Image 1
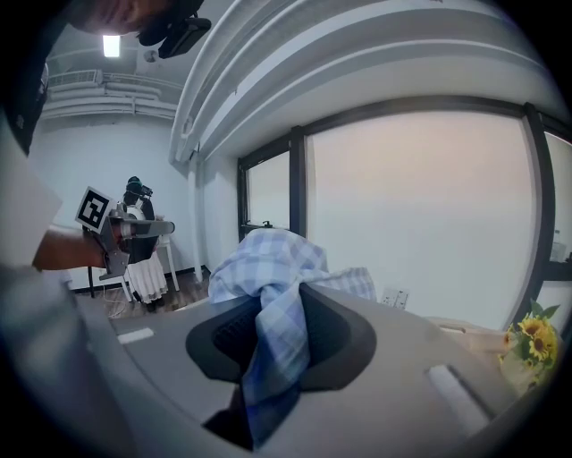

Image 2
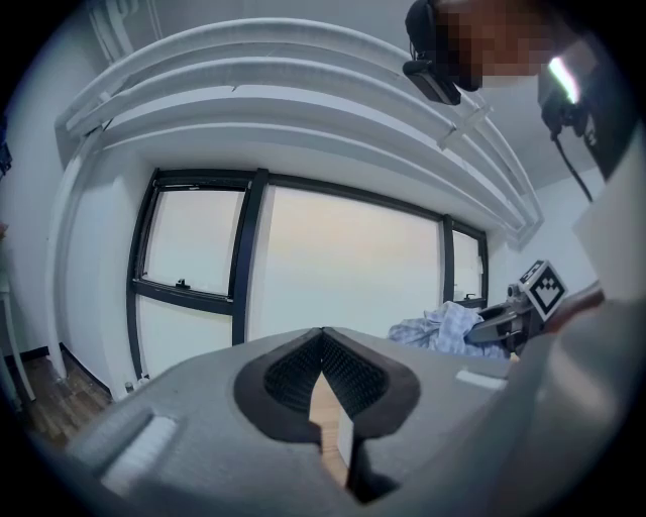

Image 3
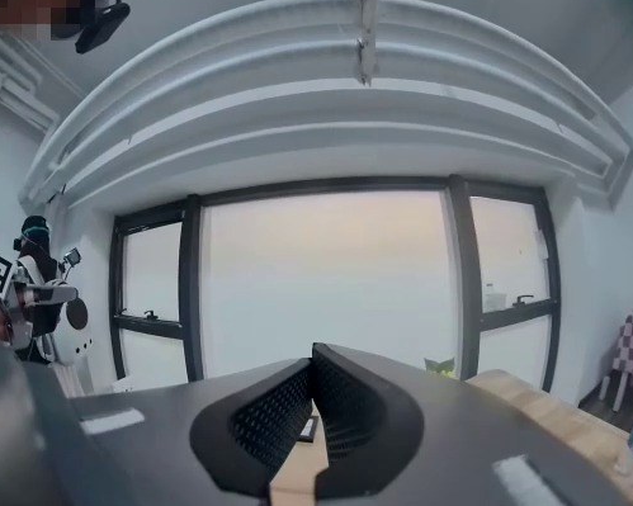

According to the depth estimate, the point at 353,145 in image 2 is 766 millimeters from the camera.
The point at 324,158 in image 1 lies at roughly 885 millimeters from the camera.
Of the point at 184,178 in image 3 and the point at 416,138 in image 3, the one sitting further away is the point at 184,178 in image 3.
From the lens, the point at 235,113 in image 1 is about 921 millimeters away.
